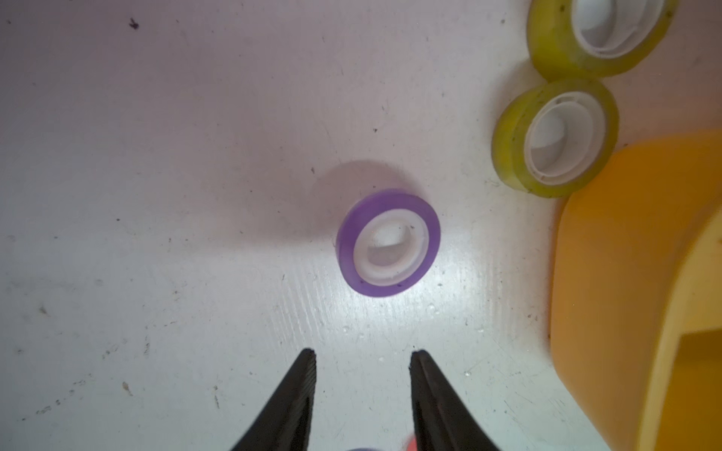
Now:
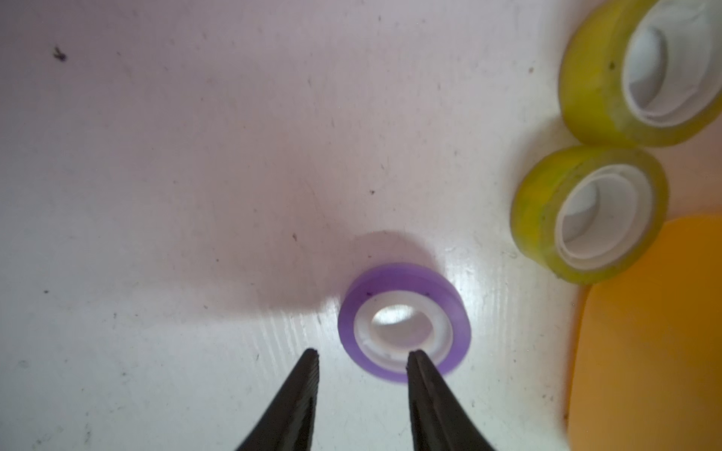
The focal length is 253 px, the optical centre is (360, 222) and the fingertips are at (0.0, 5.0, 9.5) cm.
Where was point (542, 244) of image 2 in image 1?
[514, 166]
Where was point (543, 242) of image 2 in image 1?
[516, 164]
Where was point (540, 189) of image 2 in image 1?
[511, 118]
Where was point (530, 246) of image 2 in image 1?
[508, 173]
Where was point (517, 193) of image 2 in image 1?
[496, 128]
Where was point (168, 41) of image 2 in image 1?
[214, 10]
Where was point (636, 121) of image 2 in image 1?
[587, 55]
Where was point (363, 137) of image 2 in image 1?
[367, 83]
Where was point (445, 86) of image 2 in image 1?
[432, 38]
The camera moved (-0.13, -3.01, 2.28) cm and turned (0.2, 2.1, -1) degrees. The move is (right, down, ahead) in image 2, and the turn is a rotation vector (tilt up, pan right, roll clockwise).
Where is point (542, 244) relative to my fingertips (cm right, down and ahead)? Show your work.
Match in image 1: (514, 166)
Lens distortion: small
Without the rotation = (514, 166) rotated by (-0.2, -2.1, 1) degrees = (502, 171)
Shift in y = 171 - 244 = -73 px
Pixels from centre = 171 - 222 = -51 px
Depth = (focal length × move down - pixels from centre × move ahead) / shift = (253 × (-3.01) - (-51) × 2.28) / (-73) = (-761.53 - (-116.28)) / (-73) = -645.25 / (-73) = 8.8 cm
Right of the camera = (x - centre x) × depth / focal length = (542 - 360) × 8.8 / 253 = 6.3 cm
Down from the camera = (y - centre y) × depth / focal length = (244 - 222) × 8.8 / 253 = 0.8 cm
From the fingertips = (right, down, depth) - fingertips = (6.3, 0.8, 8.8) - (0.0, 5.0, 9.5) = (6.3, -4.2, -0.7) cm
Would the fingertips close on that exact spot? no
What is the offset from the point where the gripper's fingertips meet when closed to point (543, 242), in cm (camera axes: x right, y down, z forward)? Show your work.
Match in image 1: (516, 164)
Lens distortion: small
Without the rotation = (516, 164) rotated by (-0.2, -2.1, 1) degrees = (504, 169)
Shift in y = 169 - 242 = -73 px
Pixels from centre = 169 - 222 = -53 px
Depth = (focal length × move down - pixels from centre × move ahead) / shift = (253 × (-3.01) - (-53) × 2.28) / (-73) = (-761.53 - (-120.84)) / (-73) = -640.69 / (-73) = 8.8 cm
Right of the camera = (x - centre x) × depth / focal length = (543 - 360) × 8.8 / 253 = 6.4 cm
Down from the camera = (y - centre y) × depth / focal length = (242 - 222) × 8.8 / 253 = 0.7 cm
From the fingertips = (right, down, depth) - fingertips = (6.4, 0.7, 8.8) - (0.0, 5.0, 9.5) = (6.4, -4.3, -0.7) cm
Would the fingertips close on that exact spot? no
